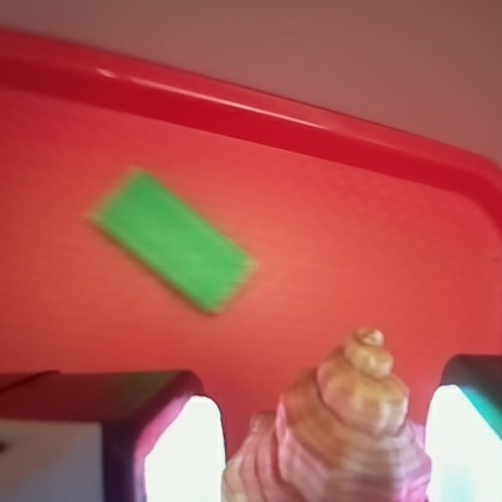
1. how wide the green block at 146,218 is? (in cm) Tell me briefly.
To grasp the green block at 146,218, the gripper must open about 2.8 cm.
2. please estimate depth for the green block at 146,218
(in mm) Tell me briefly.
From where the picture was taken, the green block at 146,218 is about 165 mm away.
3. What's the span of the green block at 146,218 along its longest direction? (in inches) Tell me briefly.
The longest measurement of the green block at 146,218 is around 2.4 in.
